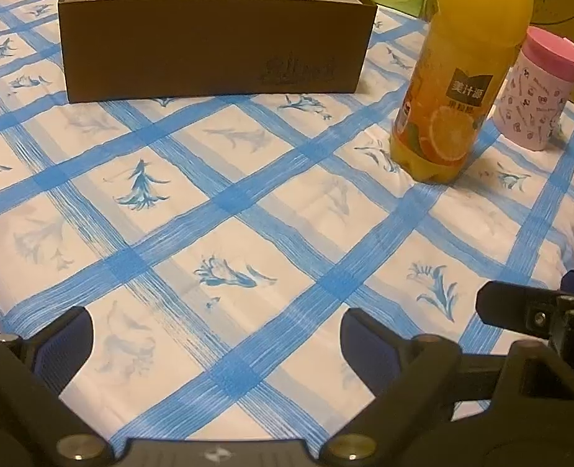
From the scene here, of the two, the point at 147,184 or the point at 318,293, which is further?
the point at 147,184

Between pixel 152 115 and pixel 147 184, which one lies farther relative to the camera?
pixel 152 115

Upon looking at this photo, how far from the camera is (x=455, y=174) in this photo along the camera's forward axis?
0.460m

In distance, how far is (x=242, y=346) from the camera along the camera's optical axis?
0.298 meters

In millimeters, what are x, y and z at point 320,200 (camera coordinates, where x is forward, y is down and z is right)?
(407, -29, 30)

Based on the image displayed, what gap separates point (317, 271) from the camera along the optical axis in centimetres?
35.3

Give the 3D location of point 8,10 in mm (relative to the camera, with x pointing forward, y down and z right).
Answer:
(594, -365, -447)

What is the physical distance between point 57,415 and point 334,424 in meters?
0.237

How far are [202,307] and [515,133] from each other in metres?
0.457

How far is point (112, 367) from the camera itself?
0.269 metres

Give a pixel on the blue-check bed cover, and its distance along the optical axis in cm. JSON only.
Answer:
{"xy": [167, 205], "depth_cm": 37.0}

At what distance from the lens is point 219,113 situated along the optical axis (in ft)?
1.538

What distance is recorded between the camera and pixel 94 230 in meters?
0.339

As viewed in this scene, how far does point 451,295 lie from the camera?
1.175 feet

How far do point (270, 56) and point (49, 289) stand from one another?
0.330 m

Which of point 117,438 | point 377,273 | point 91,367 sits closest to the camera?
point 117,438

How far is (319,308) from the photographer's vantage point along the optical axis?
0.330 meters

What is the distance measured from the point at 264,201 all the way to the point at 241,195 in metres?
0.020
